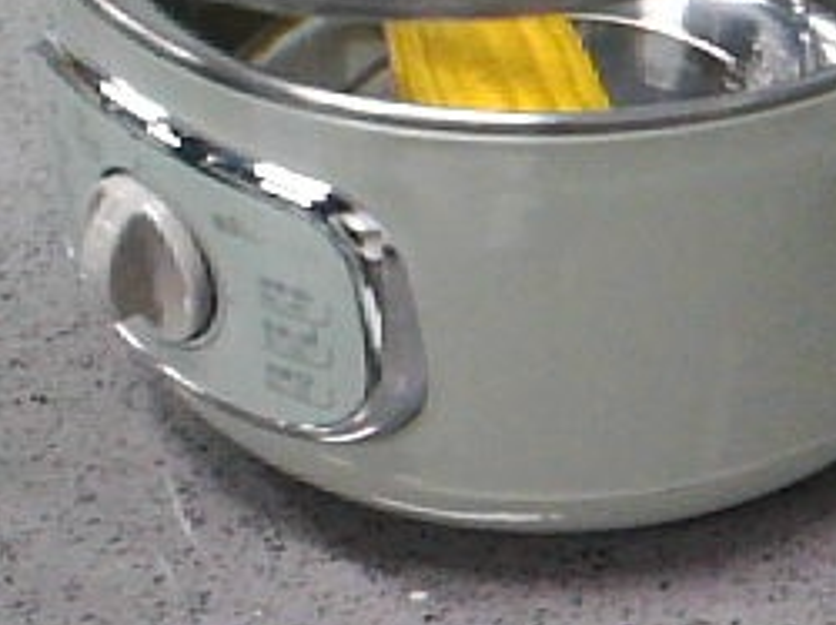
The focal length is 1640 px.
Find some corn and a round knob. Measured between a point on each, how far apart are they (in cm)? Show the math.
Corn: at (486, 65), depth ≈ 38.7 cm
Round knob: at (138, 252), depth ≈ 35.4 cm
Offset across the image ≈ 8.8 cm
Depth offset = 38.7 - 35.4 = 3.3 cm
Straight-line distance = √(offset across the image² + depth offset²) = √(8.8² + 3.3²) = 9.4 cm
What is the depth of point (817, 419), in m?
0.372
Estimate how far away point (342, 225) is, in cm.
32.2
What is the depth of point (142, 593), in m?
0.399
